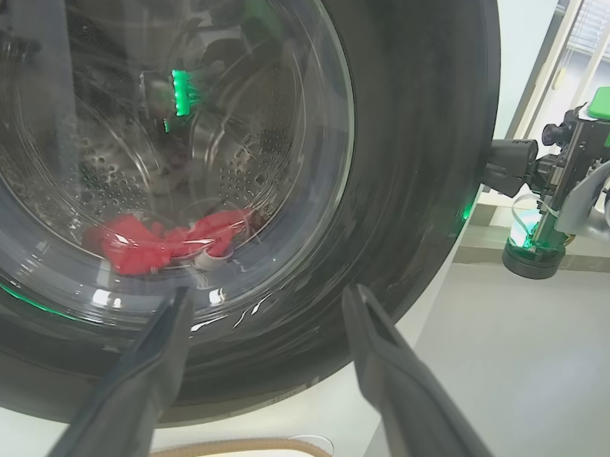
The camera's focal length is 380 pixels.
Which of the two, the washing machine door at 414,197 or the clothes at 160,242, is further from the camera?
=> The clothes, by depth.
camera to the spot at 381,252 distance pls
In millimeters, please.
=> 318 mm, roughly.
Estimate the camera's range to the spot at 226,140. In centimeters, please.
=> Maybe 35.3 cm.
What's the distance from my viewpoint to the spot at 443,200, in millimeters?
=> The depth is 303 mm.
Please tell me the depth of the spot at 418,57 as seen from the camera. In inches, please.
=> Maybe 10.4 in.
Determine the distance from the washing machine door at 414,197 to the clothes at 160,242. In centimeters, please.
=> That's roughly 24.7 cm.
